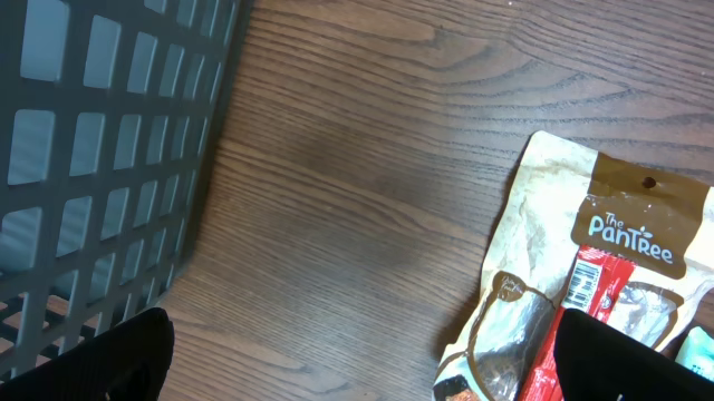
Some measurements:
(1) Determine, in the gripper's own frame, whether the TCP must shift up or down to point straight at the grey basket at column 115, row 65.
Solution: It's up in the gripper's frame.
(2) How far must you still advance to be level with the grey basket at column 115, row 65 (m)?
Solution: The grey basket at column 115, row 65: 0.076 m.
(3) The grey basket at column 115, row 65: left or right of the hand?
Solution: Left for the grey basket at column 115, row 65.
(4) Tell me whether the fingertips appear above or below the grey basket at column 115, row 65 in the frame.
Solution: In the frame, the fingertips are below the grey basket at column 115, row 65.
